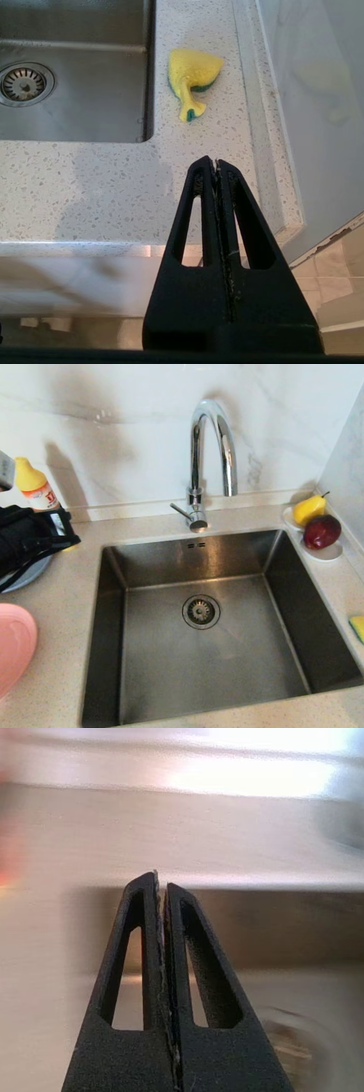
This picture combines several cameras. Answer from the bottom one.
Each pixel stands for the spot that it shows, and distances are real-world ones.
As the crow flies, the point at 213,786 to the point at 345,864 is 13.5 centimetres.
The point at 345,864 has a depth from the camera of 43.4 centimetres.
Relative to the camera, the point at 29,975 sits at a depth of 30.7 centimetres.
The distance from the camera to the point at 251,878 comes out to 40.7 centimetres.
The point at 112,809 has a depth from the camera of 38.7 centimetres.
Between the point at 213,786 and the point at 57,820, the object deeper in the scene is the point at 213,786.
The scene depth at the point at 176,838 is 39.4 centimetres.
